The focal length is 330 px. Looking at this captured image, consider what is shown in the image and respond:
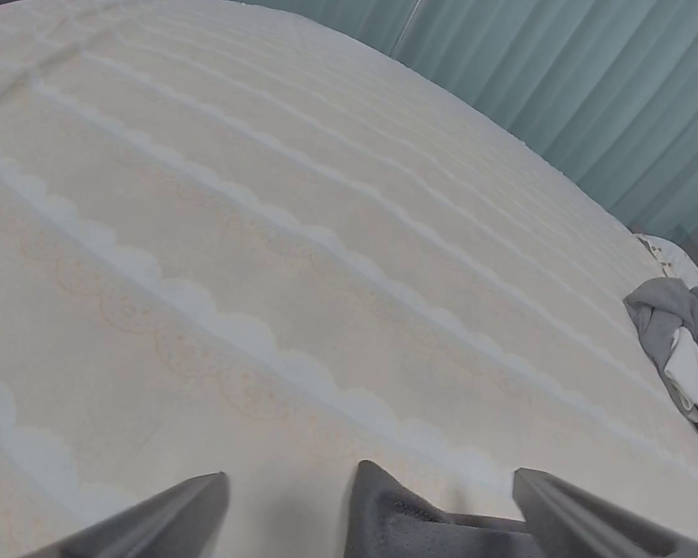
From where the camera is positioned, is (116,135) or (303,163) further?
(303,163)

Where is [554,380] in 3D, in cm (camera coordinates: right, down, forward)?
(13.6, 6.4, 18.6)

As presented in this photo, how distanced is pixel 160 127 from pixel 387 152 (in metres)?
0.204

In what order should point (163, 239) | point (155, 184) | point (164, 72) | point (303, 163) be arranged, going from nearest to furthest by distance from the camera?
point (163, 239) → point (155, 184) → point (303, 163) → point (164, 72)

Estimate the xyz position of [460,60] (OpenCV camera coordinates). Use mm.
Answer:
(446, -916, 1198)

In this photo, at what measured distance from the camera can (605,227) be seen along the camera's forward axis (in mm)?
716

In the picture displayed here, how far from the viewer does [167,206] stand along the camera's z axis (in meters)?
0.155

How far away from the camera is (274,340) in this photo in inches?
5.05

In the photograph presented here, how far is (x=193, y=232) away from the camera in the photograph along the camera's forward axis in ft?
0.493

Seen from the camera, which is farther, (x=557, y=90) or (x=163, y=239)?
(x=557, y=90)

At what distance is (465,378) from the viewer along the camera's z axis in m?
0.155

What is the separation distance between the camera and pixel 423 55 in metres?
1.244

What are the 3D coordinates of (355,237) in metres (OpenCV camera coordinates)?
(0.003, -0.025, 0.197)

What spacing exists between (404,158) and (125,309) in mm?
290

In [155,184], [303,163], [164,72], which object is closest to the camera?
[155,184]

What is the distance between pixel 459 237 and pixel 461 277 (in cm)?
5.2

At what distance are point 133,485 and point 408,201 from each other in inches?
9.73

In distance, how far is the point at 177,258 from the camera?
0.449 feet

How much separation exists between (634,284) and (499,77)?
3.570 ft

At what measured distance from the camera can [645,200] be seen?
1132 mm

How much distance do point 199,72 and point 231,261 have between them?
0.269 m

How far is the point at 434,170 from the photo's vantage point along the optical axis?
34.0 cm

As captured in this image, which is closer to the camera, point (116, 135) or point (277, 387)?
point (277, 387)
